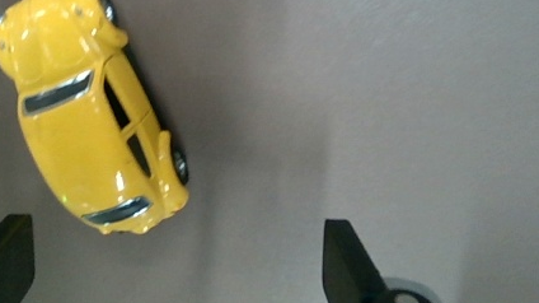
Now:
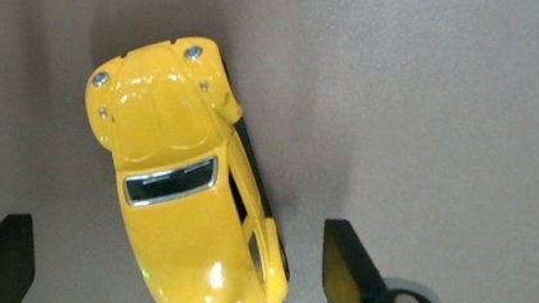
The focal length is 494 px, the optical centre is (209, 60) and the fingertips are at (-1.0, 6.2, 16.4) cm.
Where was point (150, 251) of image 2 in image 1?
[44, 153]
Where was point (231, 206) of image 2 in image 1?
[106, 108]
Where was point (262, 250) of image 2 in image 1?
[146, 150]
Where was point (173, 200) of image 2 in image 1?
[58, 107]
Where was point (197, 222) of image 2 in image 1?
[78, 123]
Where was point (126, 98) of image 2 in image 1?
[19, 32]
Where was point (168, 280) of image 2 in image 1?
[62, 176]
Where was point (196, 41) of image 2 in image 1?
out of view
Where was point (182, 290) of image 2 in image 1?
[74, 184]
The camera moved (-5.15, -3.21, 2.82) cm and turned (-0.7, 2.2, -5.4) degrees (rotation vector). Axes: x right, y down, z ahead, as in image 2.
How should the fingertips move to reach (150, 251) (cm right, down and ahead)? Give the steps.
Same point in image 1: (44, 153)
Lens distortion: small
Without the rotation = (44, 153) rotated by (0.7, -2.2, 5.4) degrees = (15, 131)
Disparity in x = 15 − 150 = -135 px
Pixels from centre = 15 − 209 = -194 px
Depth = (focal length × move right − pixels from centre × move ahead) ÷ disparity = (494 × (-5.15) − (-194) × 2.82) ÷ (-135) = (-2544.1 − (-547.08)) ÷ (-135) = -1997.02 ÷ (-135) = 14.8 cm
Right of the camera = (x − centre x) × depth ÷ focal length = (150 − 209) × 14.8 ÷ 494 = -1.8 cm
Down from the camera = (y − centre y) × depth ÷ focal length = (251 − 60) × 14.8 ÷ 494 = 5.7 cm
Offset = (right, down, depth) − fingertips = (-1.8, 5.7, 14.8) − (-1.0, 6.2, 16.4) = (-0.8, -0.5, -1.6) cm
Between the fingers? yes
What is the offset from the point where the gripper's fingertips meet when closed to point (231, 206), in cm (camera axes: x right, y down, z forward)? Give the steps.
Same point in image 1: (106, 108)
Lens distortion: small
Without the rotation = (106, 108) rotated by (0.7, -2.2, 5.4) degrees = (82, 91)
Disparity in x = 82 − 231 = -149 px
Pixels from centre = 82 − 209 = -127 px
Depth = (focal length × move right − pixels from centre × move ahead) ÷ disparity = (494 × (-5.15) − (-127) × 2.82) ÷ (-149) = (-2544.1 − (-358.14)) ÷ (-149) = -2185.96 ÷ (-149) = 14.7 cm
Right of the camera = (x − centre x) × depth ÷ focal length = (231 − 209) × 14.7 ÷ 494 = 0.7 cm
Down from the camera = (y − centre y) × depth ÷ focal length = (206 − 60) × 14.7 ÷ 494 = 4.3 cm
Offset = (right, down, depth) − fingertips = (0.7, 4.3, 14.7) − (-1.0, 6.2, 16.4) = (1.7, -1.9, -1.7) cm
Between the fingers? no
